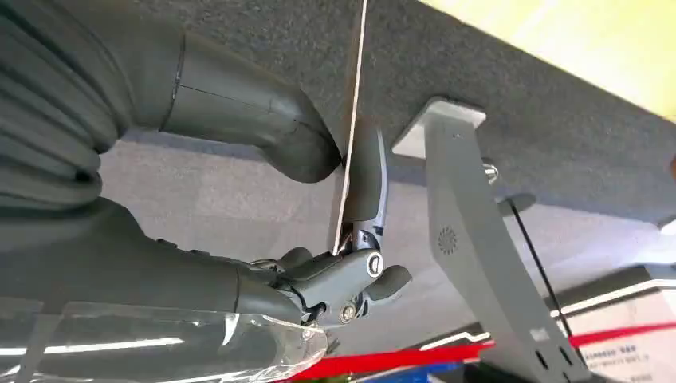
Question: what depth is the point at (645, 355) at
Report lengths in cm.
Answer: Roughly 421.9 cm

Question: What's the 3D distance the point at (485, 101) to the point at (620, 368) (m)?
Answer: Roughly 4.995 m

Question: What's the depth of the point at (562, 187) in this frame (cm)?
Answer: Roughly 218.6 cm

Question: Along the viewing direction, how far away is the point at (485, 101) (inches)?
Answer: Roughly 55.4 in

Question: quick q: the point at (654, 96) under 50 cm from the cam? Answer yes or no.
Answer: Yes

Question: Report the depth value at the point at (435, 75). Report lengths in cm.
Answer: Roughly 124.7 cm

